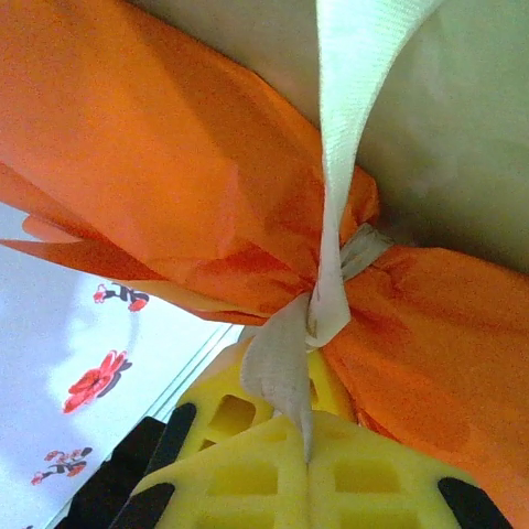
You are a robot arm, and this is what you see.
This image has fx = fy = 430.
- Moving the cream ribbon located at (363, 33) which way, right or left, would make it less off-centre in the picture?
- Left
- Would someone who claims the orange paper located at (164, 175) lies right of the image centre be mistaken?
- Yes
